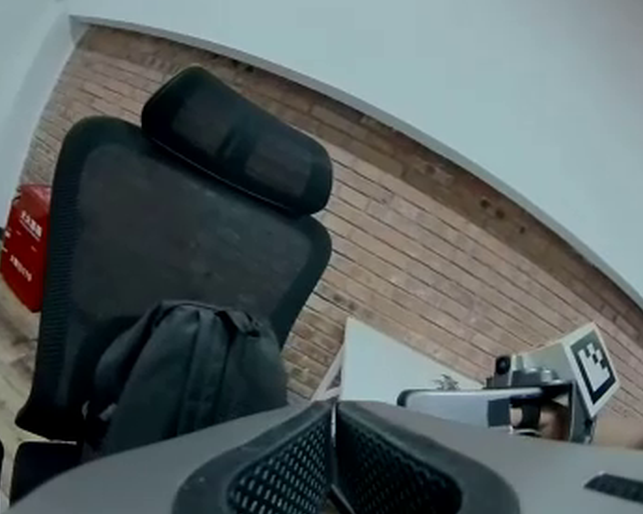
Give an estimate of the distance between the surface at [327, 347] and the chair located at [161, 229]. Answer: I'd say 0.774 metres.
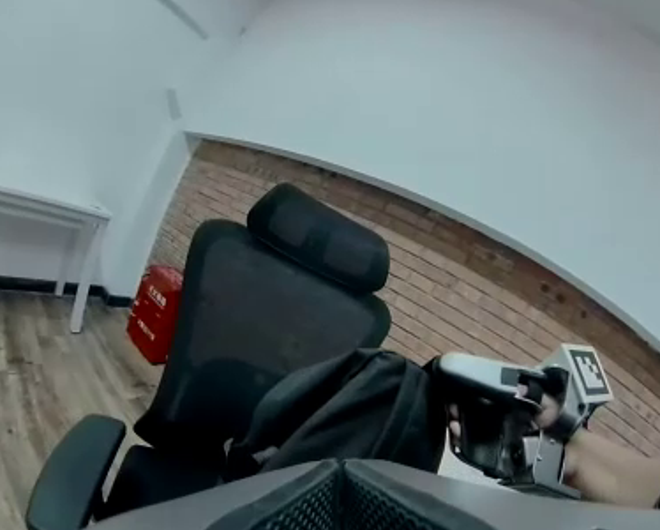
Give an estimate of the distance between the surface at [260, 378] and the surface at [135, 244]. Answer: I'd say 1.810 metres.
